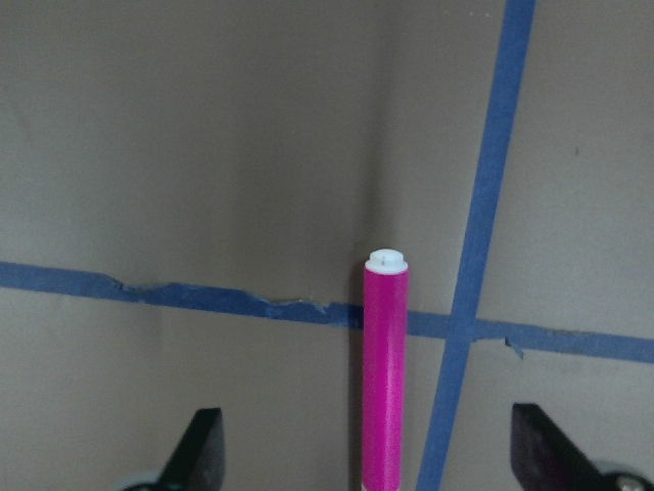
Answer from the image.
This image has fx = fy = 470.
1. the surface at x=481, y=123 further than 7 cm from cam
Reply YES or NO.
YES.
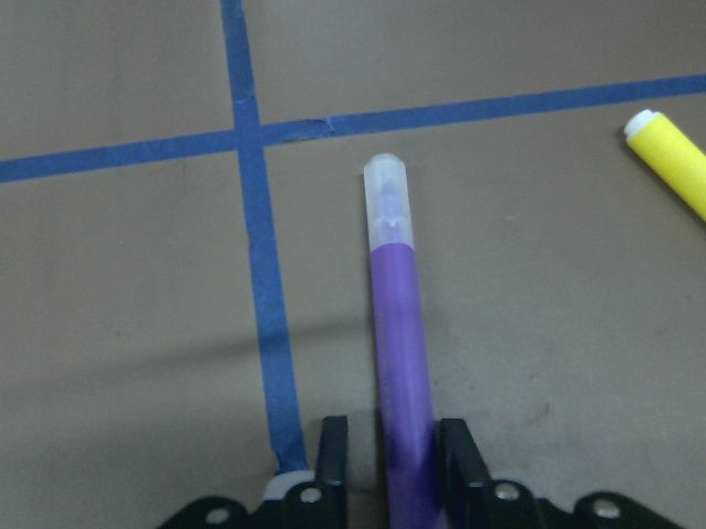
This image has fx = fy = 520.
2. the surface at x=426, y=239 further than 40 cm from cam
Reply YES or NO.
NO.
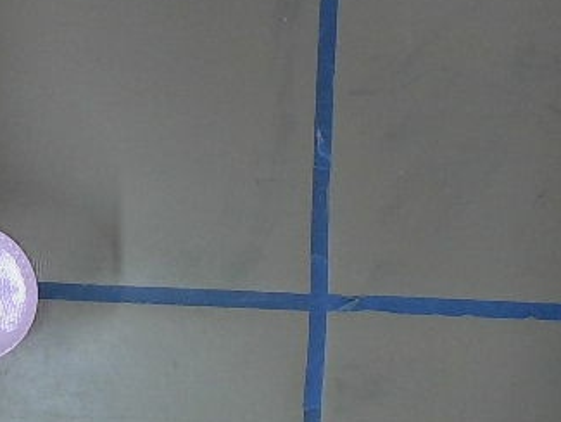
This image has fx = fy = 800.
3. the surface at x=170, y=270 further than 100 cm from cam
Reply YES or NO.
NO.
